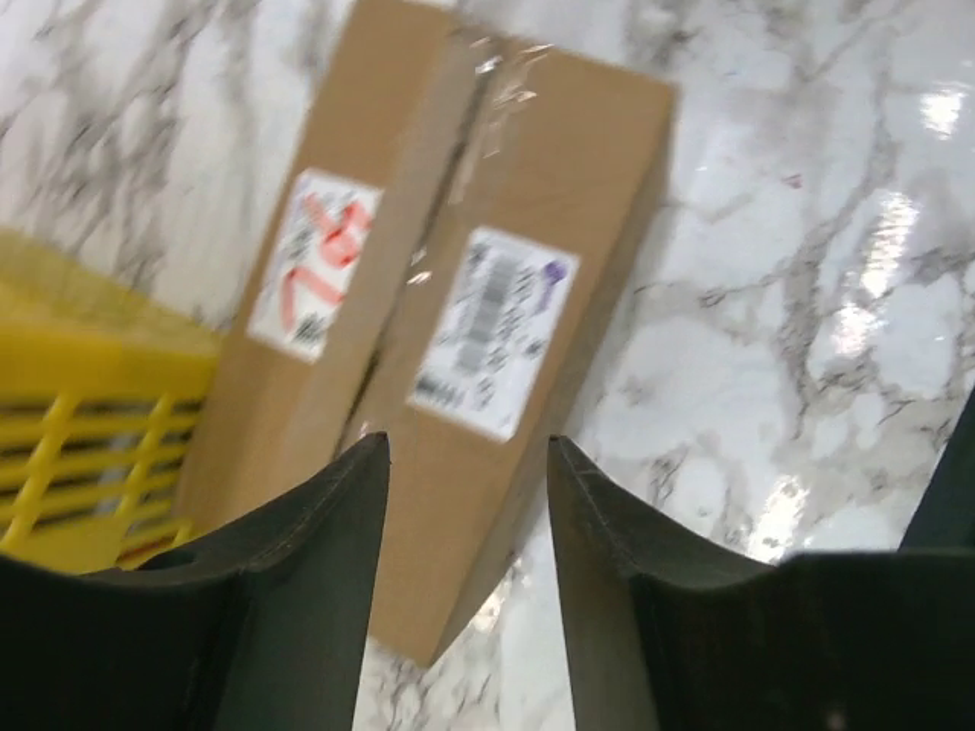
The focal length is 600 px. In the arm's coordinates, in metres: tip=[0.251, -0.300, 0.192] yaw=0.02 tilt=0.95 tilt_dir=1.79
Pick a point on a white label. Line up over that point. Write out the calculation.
White label: at (479, 372)
Spot straight below the gripper: (533, 432)
Gap right in the picture: about -0.022 m
Gap up in the picture: about 0.023 m
Picture right, in the arm's axes = (cos(yaw), sin(yaw)) = (cos(0.02), sin(0.02)) = (1.000, 0.020)
Picture up, in the arm's axes = (-sin(yaw), cos(yaw)) = (-0.020, 1.000)
Move = gap right * picture right + gap up * picture up = -0.022 * (1.000, 0.020) + 0.023 * (-0.020, 1.000) = (-0.022, 0.023) m
Goal = tip + move = (0.251, -0.300) + (-0.022, 0.023) = (0.229, -0.277) m
Distance to move = sqrt((-0.022)^2 + 0.023^2) = 0.032 m
Lined up to begin with (within 0.02 m)? 0.032 >= 0.02, so no
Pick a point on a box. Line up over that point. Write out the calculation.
Box: at (498, 320)
Spot straight below the gripper: (533, 432)
Gap right in the picture: about -0.013 m
Gap up in the picture: about 0.043 m
Picture right, in the arm's axes = (cos(yaw), sin(yaw)) = (cos(0.02), sin(0.02)) = (1.000, 0.020)
Picture up, in the arm's axes = (-sin(yaw), cos(yaw)) = (-0.020, 1.000)
Move = gap right * picture right + gap up * picture up = -0.013 * (1.000, 0.020) + 0.043 * (-0.020, 1.000) = (-0.014, 0.043) m
Goal = tip + move = (0.251, -0.300) + (-0.014, 0.043) = (0.237, -0.257) m
Distance to move = sqrt((-0.014)^2 + 0.043^2) = 0.045 m
Lined up to begin with (within 0.02 m)? 0.045 >= 0.02, so no
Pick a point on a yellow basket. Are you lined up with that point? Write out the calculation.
Yellow basket: at (107, 373)
Spot straight below the gripper: (533, 432)
Gap right in the picture: about -0.147 m
Gap up in the picture: about 0.022 m
Picture right, in the arm's axes = (cos(yaw), sin(yaw)) = (cos(0.02), sin(0.02)) = (1.000, 0.020)
Picture up, in the arm's axes = (-sin(yaw), cos(yaw)) = (-0.020, 1.000)
Move = gap right * picture right + gap up * picture up = -0.147 * (1.000, 0.020) + 0.022 * (-0.020, 1.000) = (-0.147, 0.019) m
Goal = tip + move = (0.251, -0.300) + (-0.147, 0.019) = (0.104, -0.281) m
Distance to move = sqrt((-0.147)^2 + 0.019^2) = 0.148 m
Lined up (within 0.02 m)? 0.148 >= 0.02, so no
